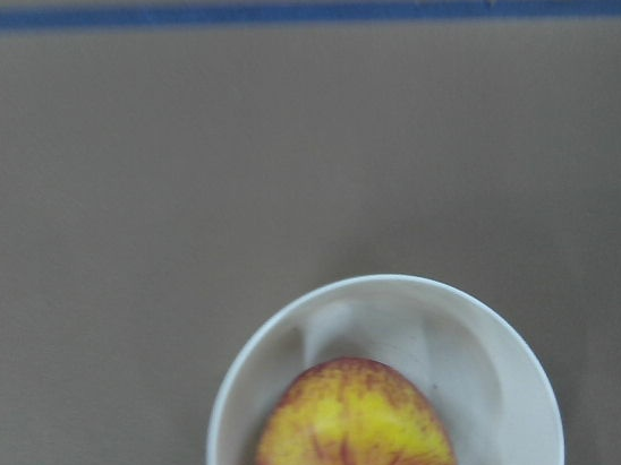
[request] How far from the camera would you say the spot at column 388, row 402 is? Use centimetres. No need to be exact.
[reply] 17 centimetres from the camera.
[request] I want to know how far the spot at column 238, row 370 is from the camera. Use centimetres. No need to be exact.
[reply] Around 18 centimetres.
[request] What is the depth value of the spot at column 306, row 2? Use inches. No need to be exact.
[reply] About 9 inches.
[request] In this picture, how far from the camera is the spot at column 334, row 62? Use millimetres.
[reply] Depth: 226 millimetres.
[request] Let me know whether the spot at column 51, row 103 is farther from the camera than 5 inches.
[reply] Yes.
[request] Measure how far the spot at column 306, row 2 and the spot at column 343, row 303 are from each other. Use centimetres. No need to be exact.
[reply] That's roughly 13 centimetres.
